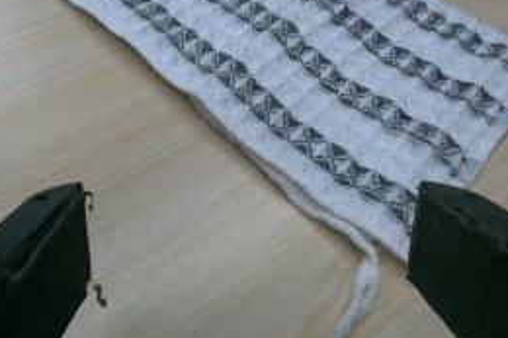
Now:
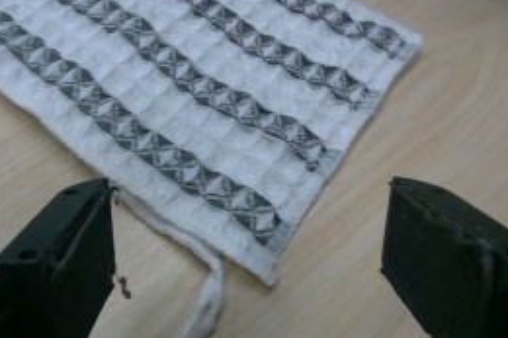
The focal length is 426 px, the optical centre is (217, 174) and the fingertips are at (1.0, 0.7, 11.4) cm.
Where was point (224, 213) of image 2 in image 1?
[379, 205]
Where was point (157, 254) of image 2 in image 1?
[309, 237]
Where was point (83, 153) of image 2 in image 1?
[242, 137]
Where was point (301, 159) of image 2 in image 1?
[446, 164]
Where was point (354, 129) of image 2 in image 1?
[492, 143]
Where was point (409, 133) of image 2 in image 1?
out of view
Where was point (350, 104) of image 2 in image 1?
[487, 119]
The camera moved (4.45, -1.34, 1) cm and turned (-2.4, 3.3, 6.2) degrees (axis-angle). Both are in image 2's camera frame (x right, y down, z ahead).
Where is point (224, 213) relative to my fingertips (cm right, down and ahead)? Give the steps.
Same point in image 1: (379, 205)
Lens distortion: small
Corrected for the turn = (379, 205) rotated by (2.4, -3.3, -6.2) degrees = (353, 171)
Disparity in x = 353 − 224 = 129 px
Pixels from centre = 353 − 217 = 136 px
Depth = (focal length × move right − pixels from centre × move ahead) ÷ disparity = (426 × 4.45 − 136 × 1) ÷ 129 = (1895.7 − 136) ÷ 129 = 1759.7 ÷ 129 = 13.6 cm
Right of the camera = (x − centre x) × depth ÷ focal length = (224 − 217) × 13.6 ÷ 426 = 0.2 cm
Down from the camera = (y − centre y) × depth ÷ focal length = (213 − 174) × 13.6 ÷ 426 = 1.2 cm
From the fingertips = (right, down, depth) − fingertips = (0.2, 1.2, 13.6) − (1.0, 0.7, 11.4) = (-0.8, 0.5, 2.2) cm
Between the fingers? no
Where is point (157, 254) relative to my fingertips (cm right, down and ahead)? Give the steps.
Same point in image 1: (309, 237)
Lens distortion: small
Corrected for the turn = (309, 237) rotated by (2.4, -3.3, -6.2) degrees = (288, 210)
Disparity in x = 288 − 157 = 131 px
Pixels from centre = 288 − 217 = 71 px
Depth = (focal length × move right − pixels from centre × move ahead) ÷ disparity = (426 × 4.45 − 71 × 1) ÷ 131 = (1895.7 − 71) ÷ 131 = 1824.7 ÷ 131 = 13.9 cm
Right of the camera = (x − centre x) × depth ÷ focal length = (157 − 217) × 13.9 ÷ 426 = -2.0 cm
Down from the camera = (y − centre y) × depth ÷ focal length = (254 − 174) × 13.9 ÷ 426 = 2.6 cm
From the fingertips = (right, down, depth) − fingertips = (-2.0, 2.6, 13.9) − (1.0, 0.7, 11.4) = (-3.0, 1.9, 2.5) cm
Between the fingers? no
